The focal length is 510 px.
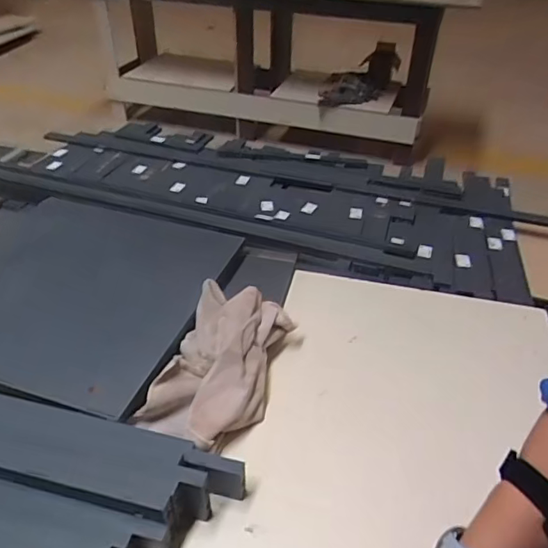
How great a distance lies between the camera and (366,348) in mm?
868

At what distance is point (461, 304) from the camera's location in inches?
37.67

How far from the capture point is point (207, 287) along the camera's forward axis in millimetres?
854

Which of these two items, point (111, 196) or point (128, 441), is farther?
point (111, 196)

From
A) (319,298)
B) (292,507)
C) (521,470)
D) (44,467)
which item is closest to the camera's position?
(521,470)

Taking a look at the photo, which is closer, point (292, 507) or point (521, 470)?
point (521, 470)

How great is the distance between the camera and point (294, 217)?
6.163 ft

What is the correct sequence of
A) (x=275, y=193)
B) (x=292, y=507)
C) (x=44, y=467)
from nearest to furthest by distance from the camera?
(x=44, y=467) < (x=292, y=507) < (x=275, y=193)

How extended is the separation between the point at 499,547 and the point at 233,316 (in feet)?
1.560

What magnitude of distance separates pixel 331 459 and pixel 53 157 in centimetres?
207.4

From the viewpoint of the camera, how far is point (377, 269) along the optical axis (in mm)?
1612

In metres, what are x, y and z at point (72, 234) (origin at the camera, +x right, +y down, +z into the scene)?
(-0.371, -0.072, 0.945)

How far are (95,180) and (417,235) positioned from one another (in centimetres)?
125.2

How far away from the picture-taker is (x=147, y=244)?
1.003 m

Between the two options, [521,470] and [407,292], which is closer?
[521,470]

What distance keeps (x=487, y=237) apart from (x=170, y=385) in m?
1.396

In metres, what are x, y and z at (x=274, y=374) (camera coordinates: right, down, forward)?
(0.002, 0.157, 0.807)

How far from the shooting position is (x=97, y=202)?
1.947 metres

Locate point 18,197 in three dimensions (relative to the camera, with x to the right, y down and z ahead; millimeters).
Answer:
(-994, -298, 2004)

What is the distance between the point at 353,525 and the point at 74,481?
0.340 m

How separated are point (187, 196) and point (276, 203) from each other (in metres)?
0.363

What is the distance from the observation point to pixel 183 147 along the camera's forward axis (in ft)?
7.754

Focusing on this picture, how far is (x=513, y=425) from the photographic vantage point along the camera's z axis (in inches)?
29.26
